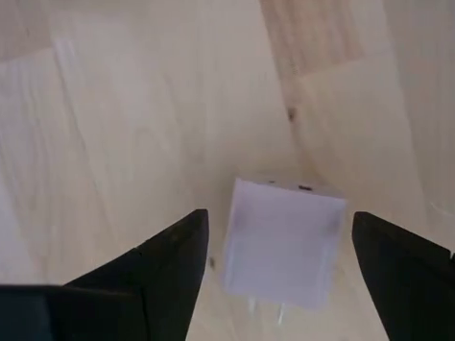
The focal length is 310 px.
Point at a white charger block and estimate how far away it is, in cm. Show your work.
Pixel: (280, 242)
Edge pixels: (227, 232), (336, 251)
Size in the image = sqrt((336 - 227)**2 + (251 - 232)**2) = 111 px
Real size ~ 4.0 cm
Depth = focal length * real size / size in the image = 310 * 4.0 / 111 = 11.2 cm
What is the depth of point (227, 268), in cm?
11.7
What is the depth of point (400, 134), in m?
0.127
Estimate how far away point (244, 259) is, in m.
0.114
